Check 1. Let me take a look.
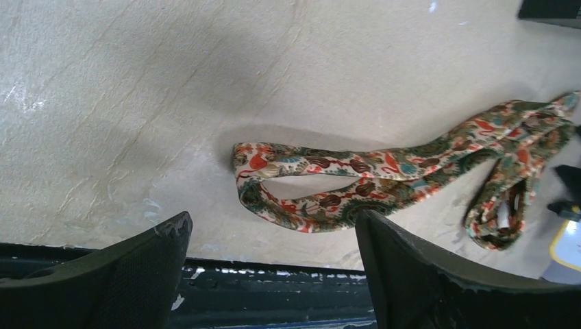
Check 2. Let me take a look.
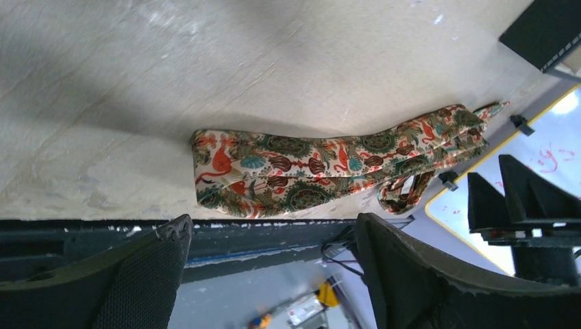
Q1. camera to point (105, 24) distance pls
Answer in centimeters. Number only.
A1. 10.4

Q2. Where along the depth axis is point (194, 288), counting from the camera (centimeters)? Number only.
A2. 36.7

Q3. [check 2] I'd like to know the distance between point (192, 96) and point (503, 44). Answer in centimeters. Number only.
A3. 26.0

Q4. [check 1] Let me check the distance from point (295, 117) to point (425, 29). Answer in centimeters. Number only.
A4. 11.8

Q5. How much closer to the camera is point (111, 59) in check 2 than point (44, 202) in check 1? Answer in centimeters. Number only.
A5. 4.0

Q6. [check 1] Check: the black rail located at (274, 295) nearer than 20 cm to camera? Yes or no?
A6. No

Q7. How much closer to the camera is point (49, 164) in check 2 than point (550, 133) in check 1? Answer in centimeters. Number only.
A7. 17.1

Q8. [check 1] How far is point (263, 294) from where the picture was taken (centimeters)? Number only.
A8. 25.4

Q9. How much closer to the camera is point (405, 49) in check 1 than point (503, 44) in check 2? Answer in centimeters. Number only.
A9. 3.5

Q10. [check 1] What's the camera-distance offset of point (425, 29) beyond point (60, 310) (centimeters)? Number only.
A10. 14.8

